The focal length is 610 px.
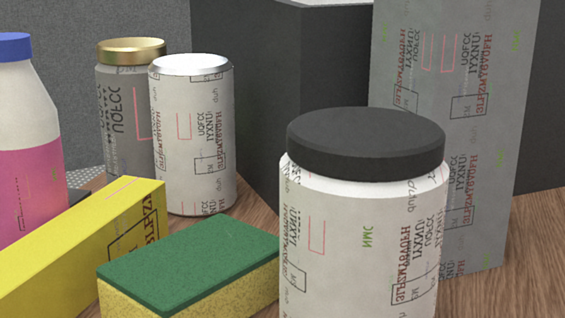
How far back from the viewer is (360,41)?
16.79 inches

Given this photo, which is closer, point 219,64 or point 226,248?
point 226,248

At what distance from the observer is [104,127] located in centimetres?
51.6

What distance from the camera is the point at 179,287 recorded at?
33.0cm

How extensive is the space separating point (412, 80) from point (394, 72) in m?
0.02

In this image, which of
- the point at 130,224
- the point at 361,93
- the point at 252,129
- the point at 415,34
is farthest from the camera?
the point at 252,129

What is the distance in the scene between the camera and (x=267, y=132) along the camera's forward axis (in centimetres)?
49.3

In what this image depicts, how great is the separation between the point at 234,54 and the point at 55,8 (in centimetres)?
234.2

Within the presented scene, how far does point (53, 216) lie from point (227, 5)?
0.25 m

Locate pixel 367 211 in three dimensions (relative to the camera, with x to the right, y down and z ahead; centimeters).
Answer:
(3.8, 2.3, 27.5)

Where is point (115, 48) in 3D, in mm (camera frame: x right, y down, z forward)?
(-133, -88, 488)

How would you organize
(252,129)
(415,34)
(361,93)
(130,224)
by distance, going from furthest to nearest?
1. (252,129)
2. (361,93)
3. (130,224)
4. (415,34)

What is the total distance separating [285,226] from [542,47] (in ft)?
1.00

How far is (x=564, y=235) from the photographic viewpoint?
1.528 ft

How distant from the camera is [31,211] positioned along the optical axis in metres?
0.38

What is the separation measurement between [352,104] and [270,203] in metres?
0.12

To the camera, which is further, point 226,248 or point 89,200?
point 89,200

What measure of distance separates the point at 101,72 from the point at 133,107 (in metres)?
0.04

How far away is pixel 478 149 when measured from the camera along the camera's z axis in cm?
37.9

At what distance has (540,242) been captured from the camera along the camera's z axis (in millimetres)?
455

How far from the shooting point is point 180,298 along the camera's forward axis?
31.9cm

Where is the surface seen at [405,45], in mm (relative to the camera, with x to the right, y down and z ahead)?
(75, -69, 373)

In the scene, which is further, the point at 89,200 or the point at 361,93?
the point at 361,93
